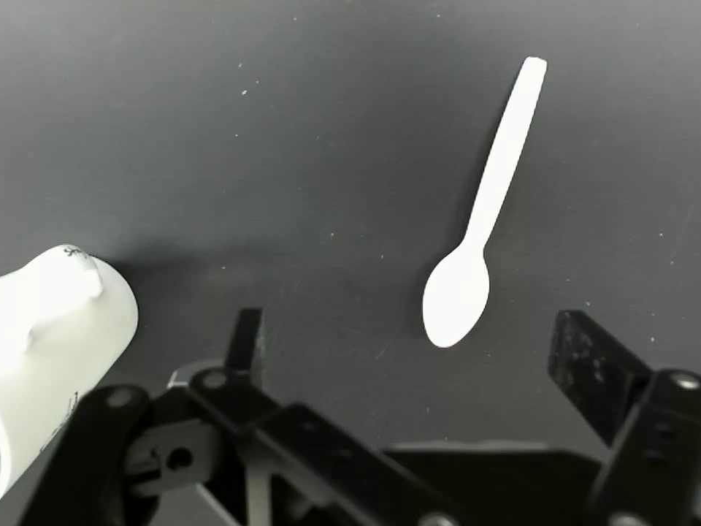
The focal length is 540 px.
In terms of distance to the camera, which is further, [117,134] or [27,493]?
[27,493]

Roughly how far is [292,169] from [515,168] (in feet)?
0.364

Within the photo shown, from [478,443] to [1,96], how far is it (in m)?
0.331

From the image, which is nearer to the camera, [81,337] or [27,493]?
[81,337]

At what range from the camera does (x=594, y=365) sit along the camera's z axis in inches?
5.56

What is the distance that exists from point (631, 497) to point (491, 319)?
22.1cm

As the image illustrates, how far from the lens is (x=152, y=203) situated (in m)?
0.291

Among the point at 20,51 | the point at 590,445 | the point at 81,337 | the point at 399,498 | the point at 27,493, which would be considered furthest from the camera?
the point at 27,493

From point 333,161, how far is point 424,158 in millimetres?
46

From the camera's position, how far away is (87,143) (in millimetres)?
283

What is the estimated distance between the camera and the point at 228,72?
0.871ft

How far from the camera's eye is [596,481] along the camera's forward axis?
90mm

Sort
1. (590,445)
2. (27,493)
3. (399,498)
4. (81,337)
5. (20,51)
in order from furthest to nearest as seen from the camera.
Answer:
(27,493) → (590,445) → (20,51) → (81,337) → (399,498)

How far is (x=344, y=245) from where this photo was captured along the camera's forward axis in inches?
11.39

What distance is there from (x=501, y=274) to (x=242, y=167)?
147 mm

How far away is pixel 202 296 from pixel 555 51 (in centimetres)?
22.0

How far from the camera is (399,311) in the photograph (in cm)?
29.8

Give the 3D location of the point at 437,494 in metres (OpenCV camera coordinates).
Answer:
(0.012, 0.033, 0.076)

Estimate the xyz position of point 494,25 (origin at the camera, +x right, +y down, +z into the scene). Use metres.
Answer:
(0.065, -0.108, 0.250)

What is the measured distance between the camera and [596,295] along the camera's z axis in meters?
0.286

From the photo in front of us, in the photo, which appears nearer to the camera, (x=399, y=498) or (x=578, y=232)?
(x=399, y=498)

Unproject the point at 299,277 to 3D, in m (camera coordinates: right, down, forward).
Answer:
(-0.029, 0.008, 0.297)

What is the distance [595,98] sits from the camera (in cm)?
25.7
